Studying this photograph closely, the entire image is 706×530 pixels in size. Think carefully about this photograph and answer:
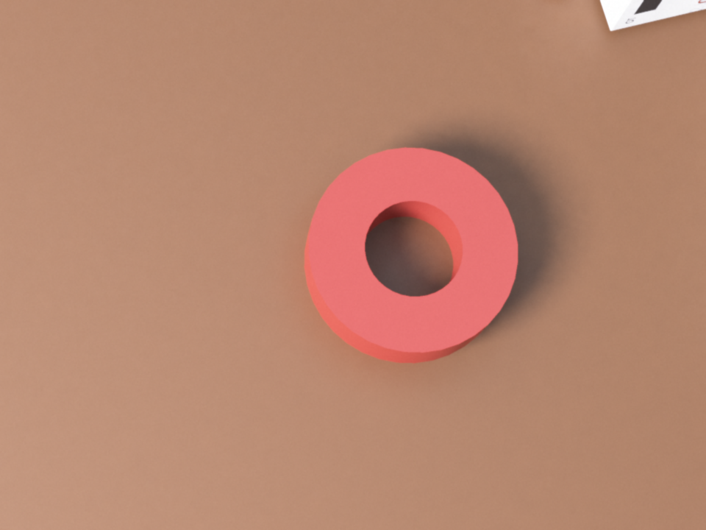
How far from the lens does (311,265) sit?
1.630ft

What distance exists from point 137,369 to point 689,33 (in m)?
0.227

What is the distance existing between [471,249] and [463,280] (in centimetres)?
1.1

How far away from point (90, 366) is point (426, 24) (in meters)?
0.165

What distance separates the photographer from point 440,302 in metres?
0.498

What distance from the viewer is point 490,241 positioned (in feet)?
1.656

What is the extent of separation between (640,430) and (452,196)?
0.100 metres

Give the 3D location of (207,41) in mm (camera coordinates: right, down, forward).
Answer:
(-50, -76, 532)

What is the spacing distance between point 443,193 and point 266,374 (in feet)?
0.271

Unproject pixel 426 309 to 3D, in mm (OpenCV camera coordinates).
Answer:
(23, 14, 497)

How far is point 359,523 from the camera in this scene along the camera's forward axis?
1.632 ft

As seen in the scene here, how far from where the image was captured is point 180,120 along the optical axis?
52.4 cm

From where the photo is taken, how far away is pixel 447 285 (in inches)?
19.67

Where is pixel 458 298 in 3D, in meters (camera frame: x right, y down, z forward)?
(0.034, 0.011, 0.499)

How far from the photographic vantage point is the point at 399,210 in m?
0.515

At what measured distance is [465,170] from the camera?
1.672 feet

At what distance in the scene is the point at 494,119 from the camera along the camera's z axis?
0.535 metres

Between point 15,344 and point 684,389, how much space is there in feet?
0.724

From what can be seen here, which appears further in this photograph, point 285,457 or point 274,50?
point 274,50
